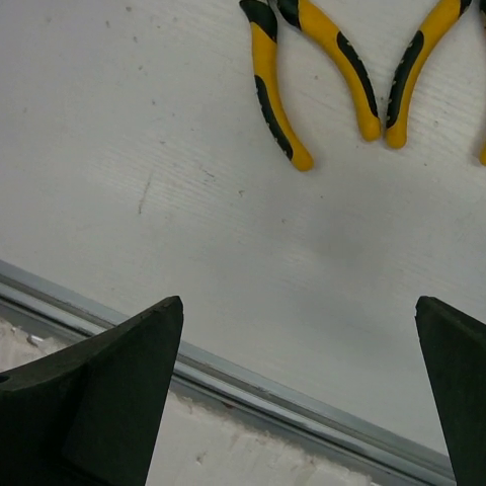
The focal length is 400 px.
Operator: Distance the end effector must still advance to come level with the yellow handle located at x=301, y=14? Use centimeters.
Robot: Approx. 14.7cm.
